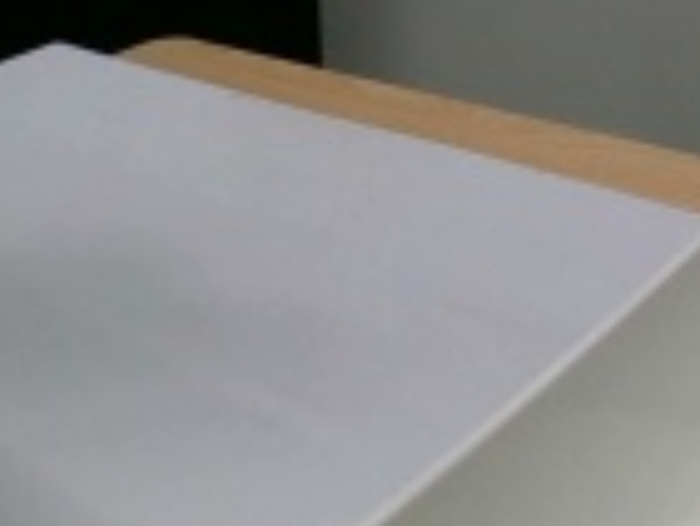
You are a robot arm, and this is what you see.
distance camera the spot at (583, 325)
Reply in plain English. Answer: The spot at (583, 325) is at a depth of 40.2 cm.
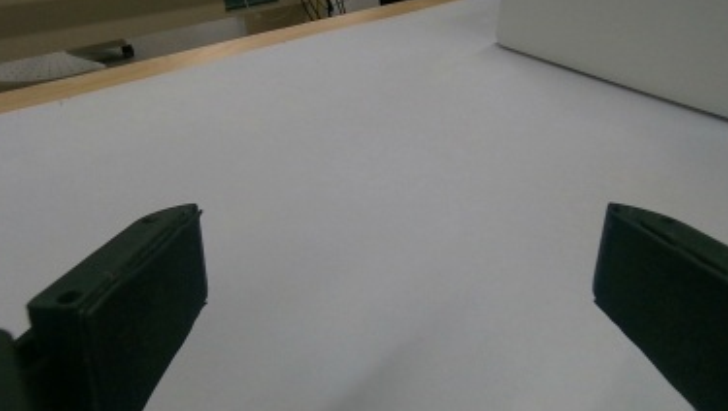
distance camera the spot at (406, 367)
Reply in plain English. Answer: The spot at (406, 367) is at a depth of 16.4 cm.
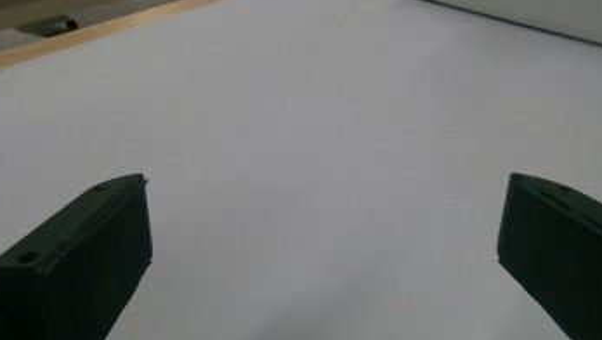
distance camera the spot at (335, 148)
Reply in plain English. Answer: The spot at (335, 148) is at a depth of 22.5 cm.
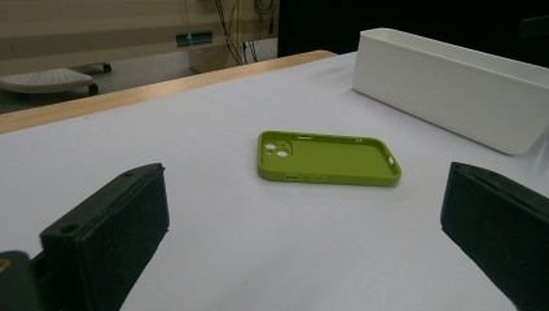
distance camera the spot at (227, 267)
Reply in plain English. Answer: The spot at (227, 267) is at a depth of 20.2 cm.
